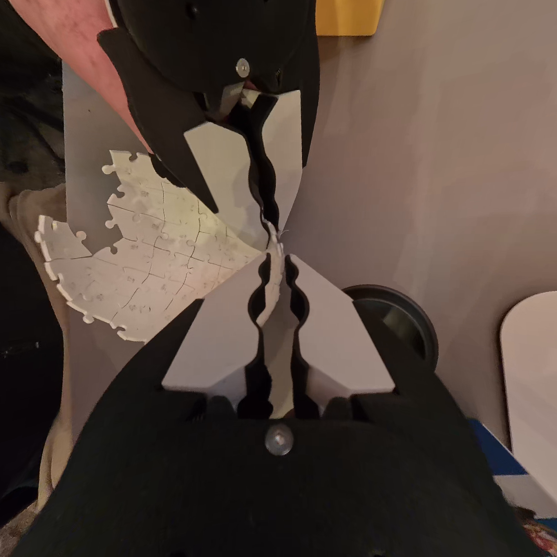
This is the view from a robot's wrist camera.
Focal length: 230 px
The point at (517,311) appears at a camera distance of 15 cm.
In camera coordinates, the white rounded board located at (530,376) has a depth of 15 cm.
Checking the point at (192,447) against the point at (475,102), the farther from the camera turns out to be the point at (475,102).
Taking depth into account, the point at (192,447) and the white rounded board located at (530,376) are 21 cm apart.
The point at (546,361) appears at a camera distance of 15 cm.
